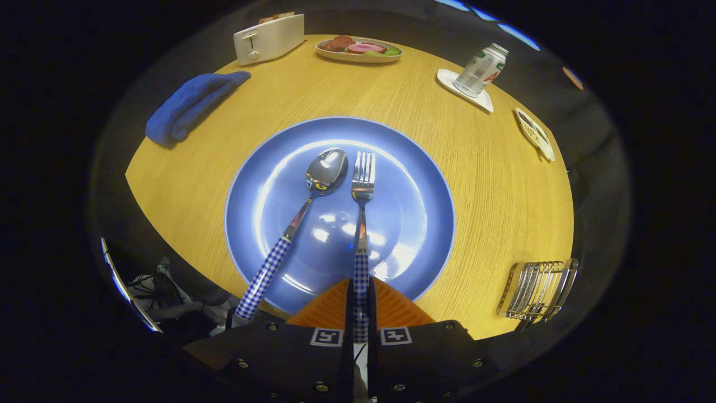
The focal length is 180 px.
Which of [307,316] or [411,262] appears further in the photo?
[411,262]

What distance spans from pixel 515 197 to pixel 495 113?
0.229m

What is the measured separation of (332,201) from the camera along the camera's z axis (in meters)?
0.170

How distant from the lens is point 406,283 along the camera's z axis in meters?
0.148

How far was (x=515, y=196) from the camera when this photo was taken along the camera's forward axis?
0.694 ft

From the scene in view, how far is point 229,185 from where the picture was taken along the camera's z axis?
0.550 ft

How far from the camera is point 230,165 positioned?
0.173 m

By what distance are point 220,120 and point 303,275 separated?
0.286 meters

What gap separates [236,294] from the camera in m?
0.141

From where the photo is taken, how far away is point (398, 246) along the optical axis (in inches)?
6.44

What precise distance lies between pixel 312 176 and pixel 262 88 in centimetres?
24.5

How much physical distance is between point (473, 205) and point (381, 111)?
7.17 inches

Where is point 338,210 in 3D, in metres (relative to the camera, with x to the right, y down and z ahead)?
(-0.022, 0.002, 0.168)

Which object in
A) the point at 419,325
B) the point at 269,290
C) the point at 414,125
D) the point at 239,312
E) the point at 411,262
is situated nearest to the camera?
the point at 419,325

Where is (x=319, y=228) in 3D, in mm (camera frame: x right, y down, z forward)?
(-38, 20, 163)

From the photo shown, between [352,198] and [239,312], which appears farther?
[352,198]

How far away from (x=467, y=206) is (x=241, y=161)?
0.903ft

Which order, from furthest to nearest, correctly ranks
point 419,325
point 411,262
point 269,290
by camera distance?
point 411,262 → point 269,290 → point 419,325

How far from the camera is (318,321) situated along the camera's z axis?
0.078 meters

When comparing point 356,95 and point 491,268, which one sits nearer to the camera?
point 491,268

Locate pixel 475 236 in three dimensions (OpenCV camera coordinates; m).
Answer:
(0.134, 0.037, 0.185)

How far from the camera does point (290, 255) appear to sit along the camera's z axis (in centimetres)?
15.3

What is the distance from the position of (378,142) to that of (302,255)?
0.149 meters
